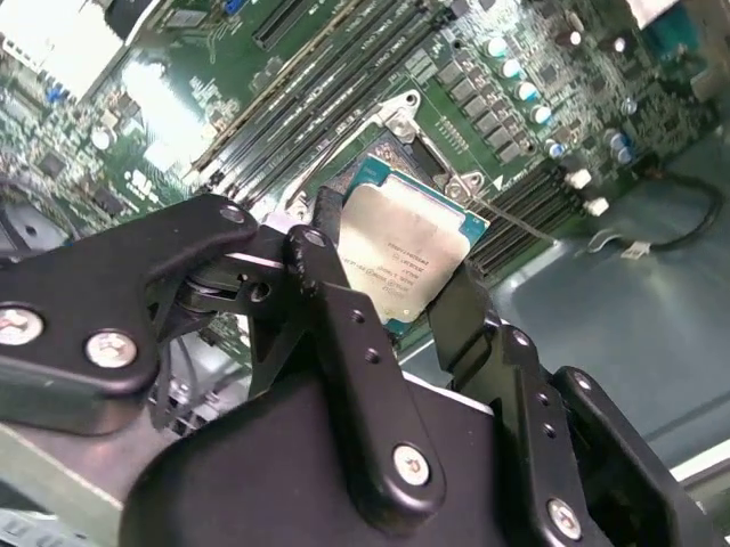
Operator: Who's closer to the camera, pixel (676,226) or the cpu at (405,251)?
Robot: the cpu at (405,251)
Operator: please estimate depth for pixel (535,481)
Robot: 0.071 m
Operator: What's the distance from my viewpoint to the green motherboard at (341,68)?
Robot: 0.219 m
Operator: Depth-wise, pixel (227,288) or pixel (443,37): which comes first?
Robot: pixel (227,288)
